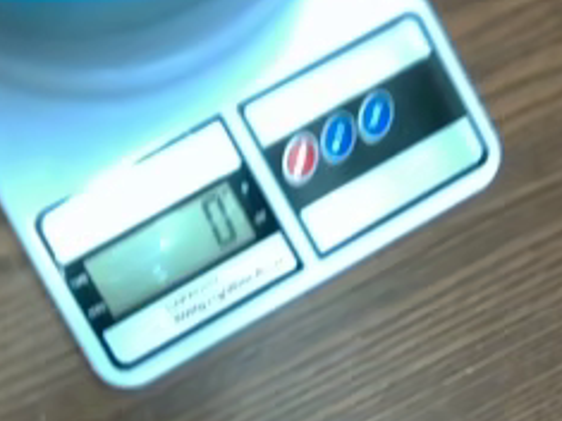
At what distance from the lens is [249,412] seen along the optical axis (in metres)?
0.25

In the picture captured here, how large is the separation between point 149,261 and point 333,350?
0.07 metres

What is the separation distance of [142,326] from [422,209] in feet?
0.32

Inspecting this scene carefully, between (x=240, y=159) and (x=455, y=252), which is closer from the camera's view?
(x=240, y=159)

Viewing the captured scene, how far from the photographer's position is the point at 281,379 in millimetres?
257

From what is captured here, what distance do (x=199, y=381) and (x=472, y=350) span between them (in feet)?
0.31

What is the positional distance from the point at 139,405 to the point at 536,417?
0.14 metres

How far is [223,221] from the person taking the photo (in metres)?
0.24

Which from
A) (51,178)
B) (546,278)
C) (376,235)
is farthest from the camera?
(546,278)

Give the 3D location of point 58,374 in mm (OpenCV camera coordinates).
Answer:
(-73, 54, 246)

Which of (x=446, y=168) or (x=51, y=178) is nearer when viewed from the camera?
(x=51, y=178)

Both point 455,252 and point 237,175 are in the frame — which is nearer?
point 237,175

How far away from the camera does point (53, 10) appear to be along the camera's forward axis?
0.20 m

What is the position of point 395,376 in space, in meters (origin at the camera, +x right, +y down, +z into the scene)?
(0.038, 0.056, 0.264)

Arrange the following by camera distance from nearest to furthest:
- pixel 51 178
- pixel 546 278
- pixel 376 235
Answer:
1. pixel 51 178
2. pixel 376 235
3. pixel 546 278

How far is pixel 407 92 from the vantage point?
26.2cm

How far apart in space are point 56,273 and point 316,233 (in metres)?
0.08

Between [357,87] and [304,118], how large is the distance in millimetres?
20

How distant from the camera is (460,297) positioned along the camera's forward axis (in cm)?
27.3

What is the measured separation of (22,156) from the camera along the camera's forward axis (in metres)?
0.23

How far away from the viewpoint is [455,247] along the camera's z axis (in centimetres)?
27.6

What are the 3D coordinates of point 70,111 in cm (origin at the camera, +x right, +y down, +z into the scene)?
(-6.5, -3.0, 23.8)

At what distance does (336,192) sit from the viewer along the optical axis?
10.01 inches
